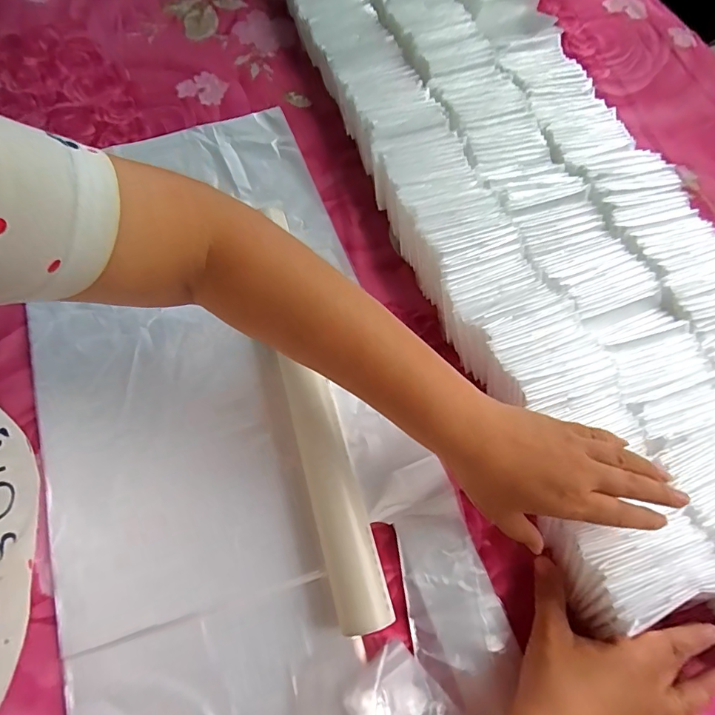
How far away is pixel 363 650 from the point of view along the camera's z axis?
0.317m

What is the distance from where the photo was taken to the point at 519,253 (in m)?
0.403

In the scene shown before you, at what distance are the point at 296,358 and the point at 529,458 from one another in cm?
15.5

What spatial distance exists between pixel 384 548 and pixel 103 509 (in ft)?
0.752

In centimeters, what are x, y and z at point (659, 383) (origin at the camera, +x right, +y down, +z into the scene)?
(24.3, 2.0, 36.7)

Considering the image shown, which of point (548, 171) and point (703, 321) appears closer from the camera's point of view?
point (703, 321)

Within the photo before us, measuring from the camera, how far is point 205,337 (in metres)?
0.390

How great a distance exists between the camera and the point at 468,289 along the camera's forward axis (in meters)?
0.386

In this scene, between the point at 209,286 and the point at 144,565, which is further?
the point at 144,565

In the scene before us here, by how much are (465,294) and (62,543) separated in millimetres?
387

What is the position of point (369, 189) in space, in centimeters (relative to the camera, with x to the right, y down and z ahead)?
(1.2, -18.9, 47.3)

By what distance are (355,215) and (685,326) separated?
321mm

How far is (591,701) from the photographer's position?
0.913ft

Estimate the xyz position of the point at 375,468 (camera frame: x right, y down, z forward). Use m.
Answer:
(0.014, 0.093, 0.369)

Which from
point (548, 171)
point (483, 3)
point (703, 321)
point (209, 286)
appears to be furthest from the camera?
point (483, 3)

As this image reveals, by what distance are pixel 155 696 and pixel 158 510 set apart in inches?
4.78

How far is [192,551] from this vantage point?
13.29 inches

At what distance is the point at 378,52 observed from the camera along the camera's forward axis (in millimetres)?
478

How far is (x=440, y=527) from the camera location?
34.9 centimetres

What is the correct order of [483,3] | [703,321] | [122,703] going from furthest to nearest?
[483,3], [703,321], [122,703]

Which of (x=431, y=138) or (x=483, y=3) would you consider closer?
(x=431, y=138)

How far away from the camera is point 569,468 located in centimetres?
27.8

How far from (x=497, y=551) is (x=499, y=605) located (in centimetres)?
3.7
